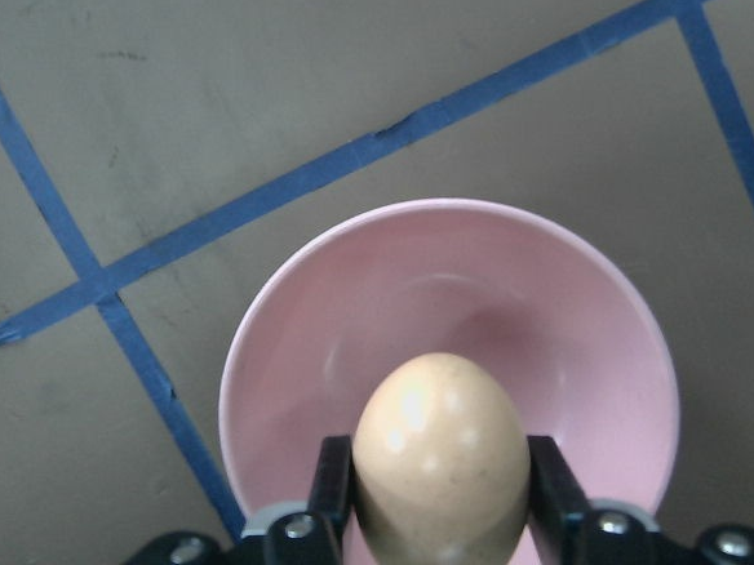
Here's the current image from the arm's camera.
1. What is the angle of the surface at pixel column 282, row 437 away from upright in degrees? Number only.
28
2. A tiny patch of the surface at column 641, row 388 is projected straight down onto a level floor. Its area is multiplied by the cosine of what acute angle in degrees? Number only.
60
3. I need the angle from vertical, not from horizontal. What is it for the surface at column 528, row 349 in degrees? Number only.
63
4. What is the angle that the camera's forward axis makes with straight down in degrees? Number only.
11
